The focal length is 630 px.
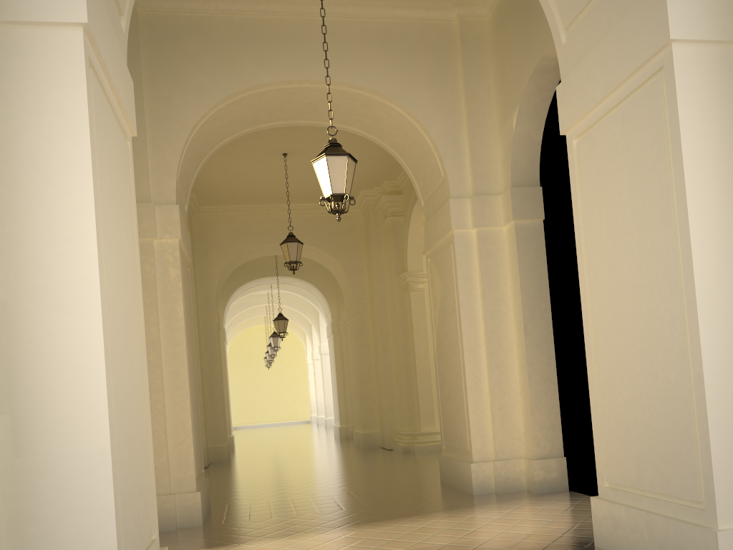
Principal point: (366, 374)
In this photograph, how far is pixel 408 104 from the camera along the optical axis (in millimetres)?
8461

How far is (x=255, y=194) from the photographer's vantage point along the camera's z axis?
1551 centimetres

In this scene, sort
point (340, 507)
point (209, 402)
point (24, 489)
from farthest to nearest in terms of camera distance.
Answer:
point (209, 402), point (340, 507), point (24, 489)

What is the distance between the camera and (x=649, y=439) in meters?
4.60

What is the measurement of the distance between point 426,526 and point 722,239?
13.1ft

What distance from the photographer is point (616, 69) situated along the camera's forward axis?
15.1 feet

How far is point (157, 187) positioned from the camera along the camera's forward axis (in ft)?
25.7

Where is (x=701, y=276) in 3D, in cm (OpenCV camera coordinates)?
(216, -63, 403)

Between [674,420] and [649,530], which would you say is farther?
[649,530]

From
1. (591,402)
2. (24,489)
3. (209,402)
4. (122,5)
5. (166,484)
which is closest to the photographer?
(24,489)

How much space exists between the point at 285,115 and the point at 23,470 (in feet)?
24.1

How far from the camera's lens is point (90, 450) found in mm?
3330

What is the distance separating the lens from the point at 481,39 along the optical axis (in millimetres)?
8586

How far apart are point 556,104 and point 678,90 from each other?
157 inches

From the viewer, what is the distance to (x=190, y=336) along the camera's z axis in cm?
842

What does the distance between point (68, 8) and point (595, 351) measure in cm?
435

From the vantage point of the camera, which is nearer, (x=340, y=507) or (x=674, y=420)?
(x=674, y=420)

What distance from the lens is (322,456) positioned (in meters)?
15.6

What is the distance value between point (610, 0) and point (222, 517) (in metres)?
6.89

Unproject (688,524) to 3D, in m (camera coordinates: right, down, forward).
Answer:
(2.14, 1.00, 4.18)

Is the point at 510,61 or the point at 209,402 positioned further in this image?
the point at 209,402

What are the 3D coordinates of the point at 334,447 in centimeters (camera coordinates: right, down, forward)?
(-92, 209, 1814)

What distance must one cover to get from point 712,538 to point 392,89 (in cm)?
686
